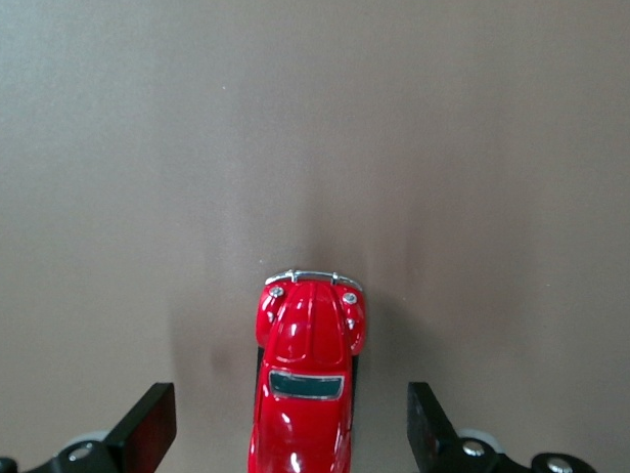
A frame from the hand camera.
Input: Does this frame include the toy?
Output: Yes.
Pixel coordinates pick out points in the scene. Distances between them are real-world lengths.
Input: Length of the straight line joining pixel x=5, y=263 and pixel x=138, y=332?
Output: 2.6 inches.
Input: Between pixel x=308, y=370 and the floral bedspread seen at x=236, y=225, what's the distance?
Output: I can't find the floral bedspread in this picture.
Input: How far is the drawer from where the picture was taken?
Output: I can't see the drawer here.
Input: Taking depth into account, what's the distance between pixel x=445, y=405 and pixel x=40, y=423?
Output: 7.7 inches.
